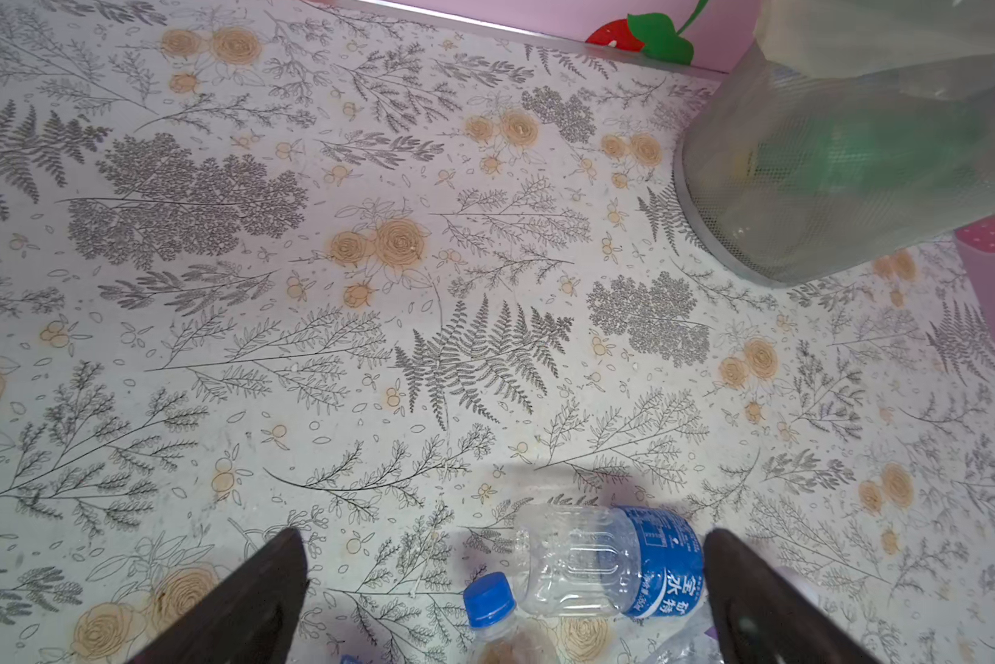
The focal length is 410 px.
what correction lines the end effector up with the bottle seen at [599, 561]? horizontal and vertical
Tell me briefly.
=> 2.2 inches to the right and 6.2 inches down, roughly.
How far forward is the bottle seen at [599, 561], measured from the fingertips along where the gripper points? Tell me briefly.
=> That'd be 4.0 inches.
